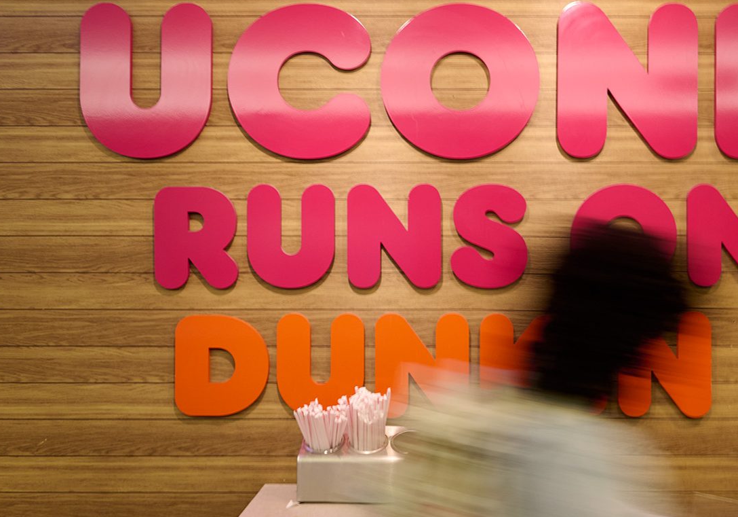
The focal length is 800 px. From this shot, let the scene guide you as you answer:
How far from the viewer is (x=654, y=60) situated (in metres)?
2.79

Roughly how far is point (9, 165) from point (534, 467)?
2458 mm

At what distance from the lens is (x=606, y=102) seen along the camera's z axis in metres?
2.82

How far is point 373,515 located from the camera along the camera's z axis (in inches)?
99.6

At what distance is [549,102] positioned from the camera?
9.41 ft

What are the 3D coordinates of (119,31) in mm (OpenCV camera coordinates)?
(-893, -829, 3026)

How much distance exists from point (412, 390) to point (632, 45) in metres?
1.50

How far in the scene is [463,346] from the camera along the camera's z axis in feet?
9.48

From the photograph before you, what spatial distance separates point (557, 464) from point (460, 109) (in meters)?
1.80

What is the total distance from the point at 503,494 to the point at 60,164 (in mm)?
2303

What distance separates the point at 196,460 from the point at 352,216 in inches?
41.5

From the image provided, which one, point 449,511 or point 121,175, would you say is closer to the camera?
point 449,511

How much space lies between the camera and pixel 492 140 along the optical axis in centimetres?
286

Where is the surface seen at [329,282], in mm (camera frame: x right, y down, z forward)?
(-131, 85, 2973)

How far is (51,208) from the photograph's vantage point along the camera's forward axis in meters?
3.08

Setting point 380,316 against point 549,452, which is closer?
point 549,452

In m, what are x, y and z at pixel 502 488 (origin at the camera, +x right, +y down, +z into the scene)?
(0.24, 0.40, 1.37)

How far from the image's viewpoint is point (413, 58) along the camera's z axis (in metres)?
2.89

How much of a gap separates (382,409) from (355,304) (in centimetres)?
45

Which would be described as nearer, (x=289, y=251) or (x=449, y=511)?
(x=449, y=511)

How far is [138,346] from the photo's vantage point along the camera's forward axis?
120 inches
